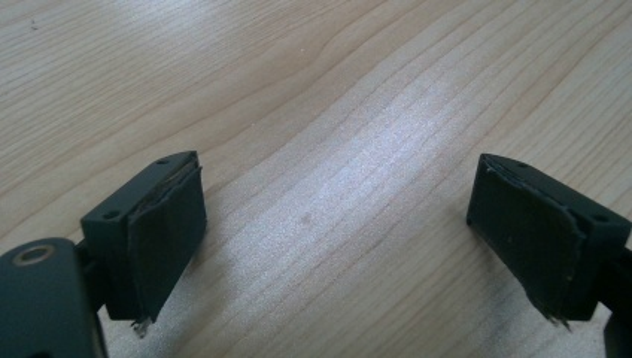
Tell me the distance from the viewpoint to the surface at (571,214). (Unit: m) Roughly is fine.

Roughly 0.07 m

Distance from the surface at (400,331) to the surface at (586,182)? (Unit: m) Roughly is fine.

Roughly 0.08 m

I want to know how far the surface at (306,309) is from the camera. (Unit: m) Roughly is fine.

Roughly 0.09 m

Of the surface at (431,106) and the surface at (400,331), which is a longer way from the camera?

The surface at (431,106)

